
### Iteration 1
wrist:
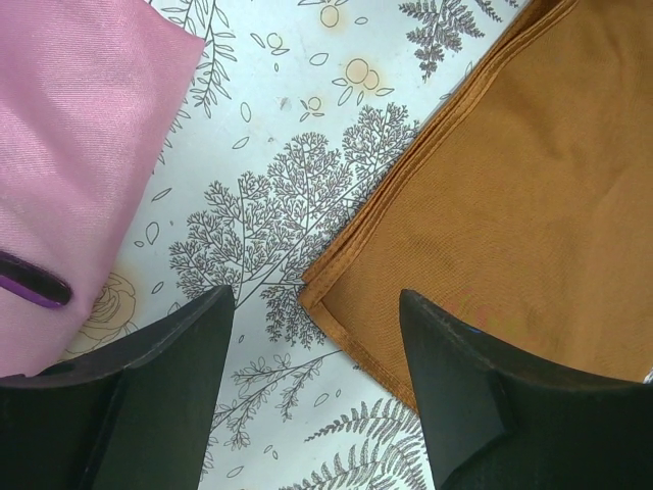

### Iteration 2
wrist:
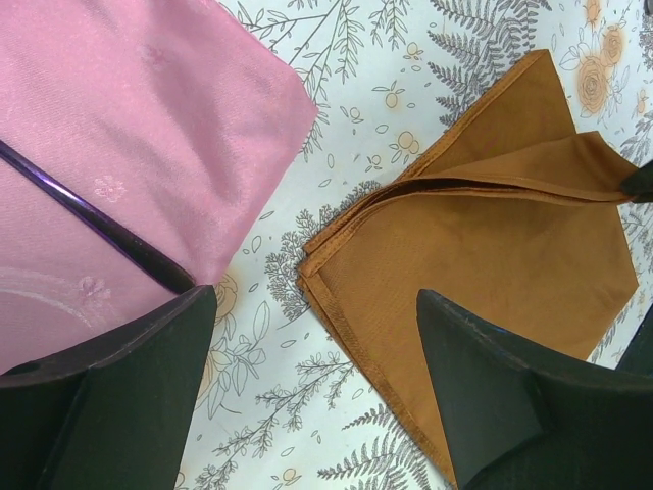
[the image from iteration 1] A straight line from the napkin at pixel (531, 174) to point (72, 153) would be 21.1 cm long.

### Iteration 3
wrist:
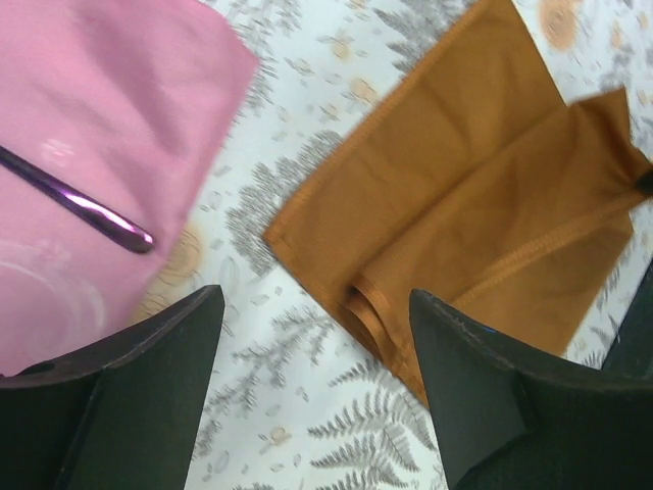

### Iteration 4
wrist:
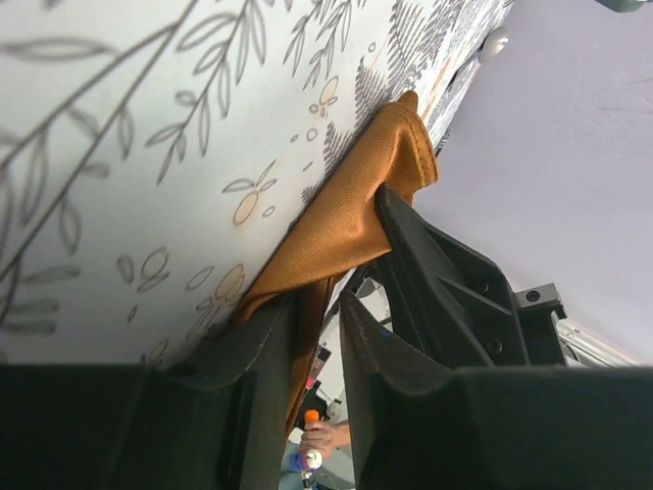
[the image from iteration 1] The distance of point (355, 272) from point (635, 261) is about 20.1 cm.
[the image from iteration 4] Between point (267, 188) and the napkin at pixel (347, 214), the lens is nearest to point (267, 188).
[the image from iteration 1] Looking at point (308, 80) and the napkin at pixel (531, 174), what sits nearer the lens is point (308, 80).
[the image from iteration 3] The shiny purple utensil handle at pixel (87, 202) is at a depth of 17.5 cm.
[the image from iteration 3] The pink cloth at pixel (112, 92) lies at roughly 17.0 cm from the camera.
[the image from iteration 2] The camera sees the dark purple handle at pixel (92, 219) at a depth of 16.4 cm.
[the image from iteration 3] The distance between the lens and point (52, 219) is 17.0 cm.
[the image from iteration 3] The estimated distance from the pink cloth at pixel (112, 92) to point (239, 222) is 8.0 cm.
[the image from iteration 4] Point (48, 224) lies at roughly 4.2 cm from the camera.
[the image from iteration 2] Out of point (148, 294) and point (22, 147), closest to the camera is point (22, 147).
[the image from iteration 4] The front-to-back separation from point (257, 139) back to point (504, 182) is 63.8 cm.
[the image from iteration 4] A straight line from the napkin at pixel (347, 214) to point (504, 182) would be 67.2 cm long.
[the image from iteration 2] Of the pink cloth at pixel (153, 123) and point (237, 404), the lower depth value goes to the pink cloth at pixel (153, 123).
